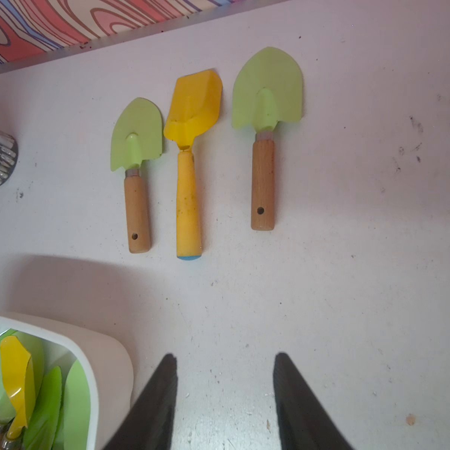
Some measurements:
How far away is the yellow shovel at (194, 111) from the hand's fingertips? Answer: 235 millimeters
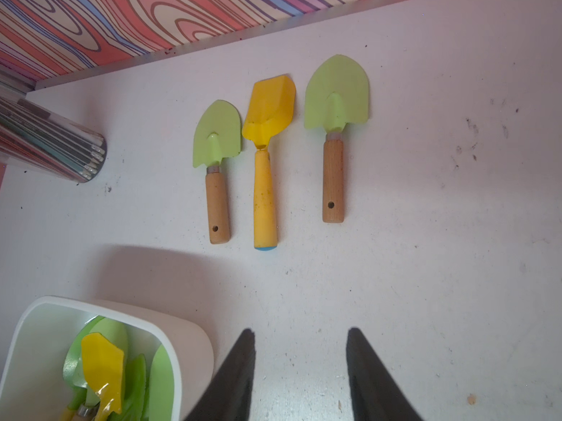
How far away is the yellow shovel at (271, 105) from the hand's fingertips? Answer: 250 millimeters
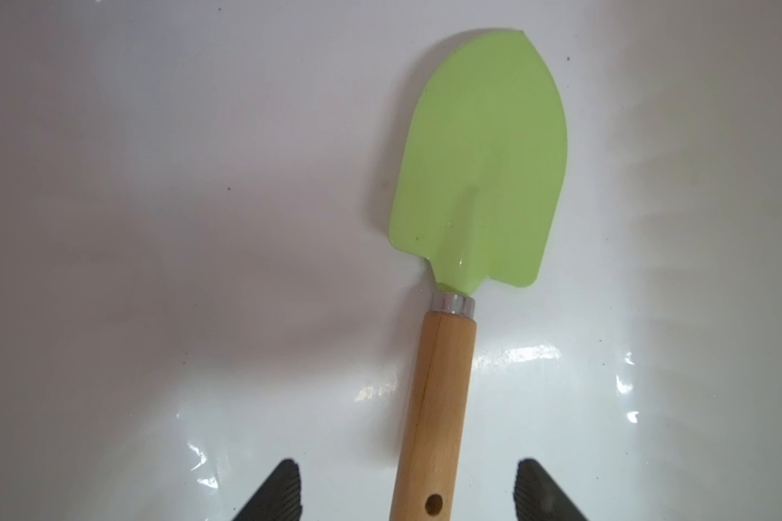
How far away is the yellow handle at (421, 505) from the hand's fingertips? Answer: 50 millimeters
